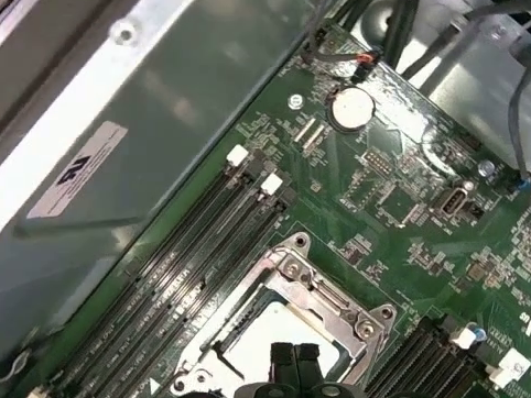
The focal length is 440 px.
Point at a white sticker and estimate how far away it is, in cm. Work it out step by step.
Position in the image: (89, 157)
Opposite edges: (41, 217), (117, 124)
Size in the image = sqrt((117 - 41)^2 + (217 - 124)^2) = 120 px
True size ≈ 3.0 cm
Distance from the camera = focal length * true size / size in the image = 440 * 3.0 / 120 = 11.0 cm
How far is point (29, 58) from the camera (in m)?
0.07
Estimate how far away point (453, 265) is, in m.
0.22
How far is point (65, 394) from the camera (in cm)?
20.7
